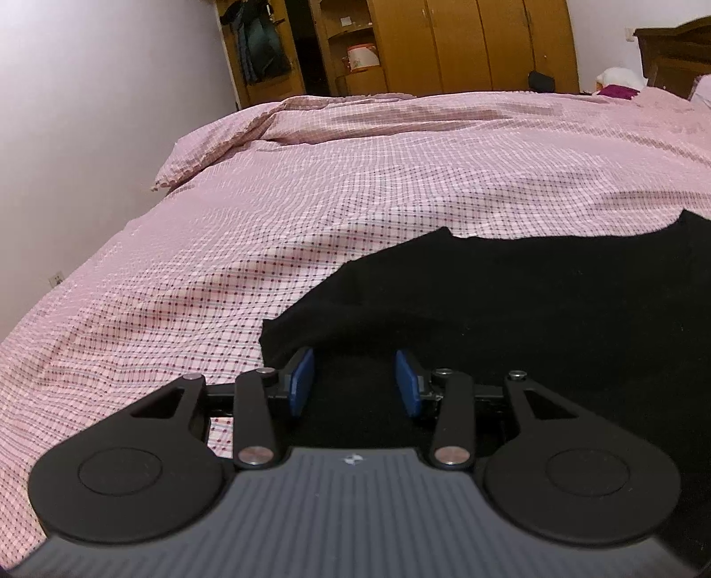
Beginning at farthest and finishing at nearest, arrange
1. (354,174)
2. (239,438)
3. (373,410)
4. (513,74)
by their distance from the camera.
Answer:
(513,74) > (354,174) > (373,410) > (239,438)

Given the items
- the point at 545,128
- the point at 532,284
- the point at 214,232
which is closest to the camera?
the point at 532,284

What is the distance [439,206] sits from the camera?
10.93 inches

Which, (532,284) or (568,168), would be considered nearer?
(532,284)

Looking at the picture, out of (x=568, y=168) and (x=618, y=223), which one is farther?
(x=568, y=168)

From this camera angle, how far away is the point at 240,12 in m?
2.051

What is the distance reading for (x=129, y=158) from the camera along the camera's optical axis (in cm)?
156.6

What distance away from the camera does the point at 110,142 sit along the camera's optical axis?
1.396m

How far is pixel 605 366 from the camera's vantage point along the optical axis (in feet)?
0.408

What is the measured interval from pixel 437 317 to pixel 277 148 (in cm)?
71.5

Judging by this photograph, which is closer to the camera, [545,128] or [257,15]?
[545,128]

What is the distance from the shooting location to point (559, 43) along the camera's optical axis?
175.6cm

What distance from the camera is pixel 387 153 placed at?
52.0 cm

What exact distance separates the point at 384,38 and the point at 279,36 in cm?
88.9

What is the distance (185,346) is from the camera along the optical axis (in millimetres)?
205

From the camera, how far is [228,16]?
7.204 feet

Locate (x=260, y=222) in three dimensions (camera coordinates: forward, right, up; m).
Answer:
(0.345, -0.101, 0.064)

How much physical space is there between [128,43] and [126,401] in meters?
2.405

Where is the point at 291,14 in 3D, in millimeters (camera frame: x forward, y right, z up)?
(2207, -553, 2368)

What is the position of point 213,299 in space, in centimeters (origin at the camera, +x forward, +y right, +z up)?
(23.7, -10.7, -1.3)

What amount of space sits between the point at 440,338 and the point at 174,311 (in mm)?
196

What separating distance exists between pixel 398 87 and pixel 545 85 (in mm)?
1192

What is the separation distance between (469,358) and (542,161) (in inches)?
13.54
